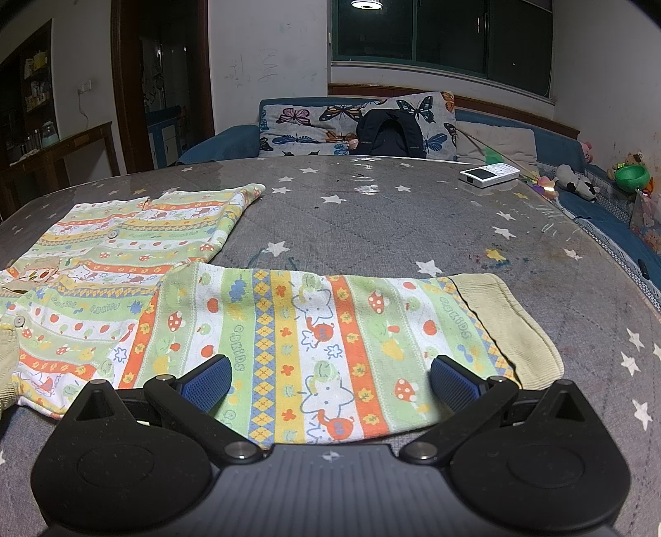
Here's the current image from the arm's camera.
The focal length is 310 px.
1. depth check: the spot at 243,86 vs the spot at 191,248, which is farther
spot at 243,86
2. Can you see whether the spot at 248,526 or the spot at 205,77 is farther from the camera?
spot at 205,77
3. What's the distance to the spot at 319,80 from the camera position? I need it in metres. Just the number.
1.60
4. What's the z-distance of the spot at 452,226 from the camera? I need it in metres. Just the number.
0.29
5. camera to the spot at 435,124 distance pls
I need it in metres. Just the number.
1.47
